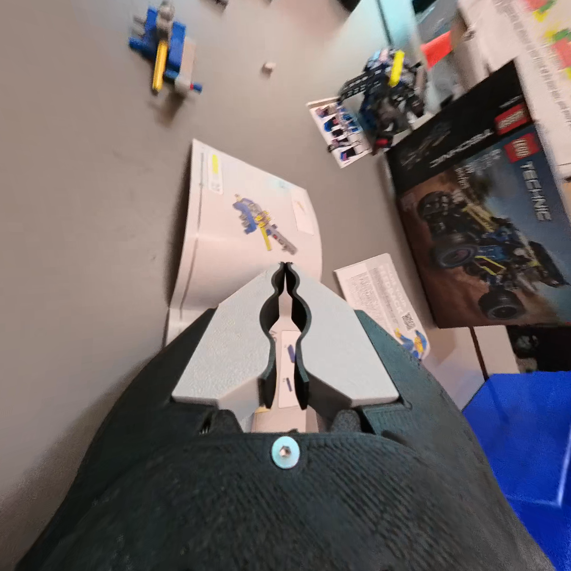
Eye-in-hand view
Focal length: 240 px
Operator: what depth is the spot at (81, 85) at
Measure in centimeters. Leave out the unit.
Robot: 14.4
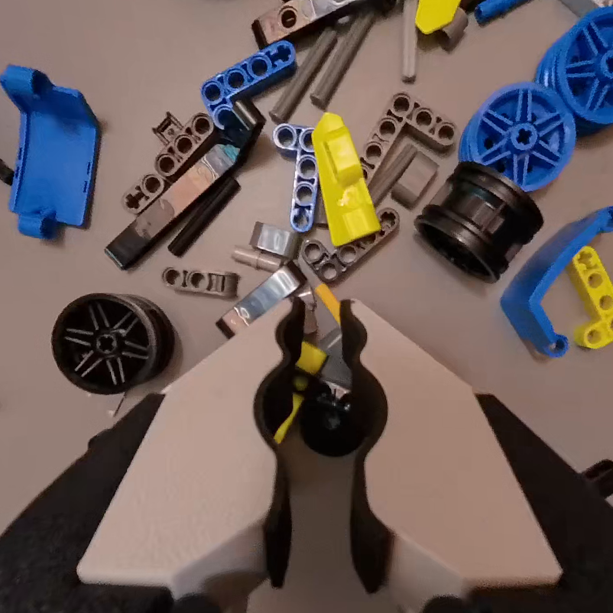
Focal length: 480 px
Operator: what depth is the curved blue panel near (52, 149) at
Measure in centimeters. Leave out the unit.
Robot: 16.1
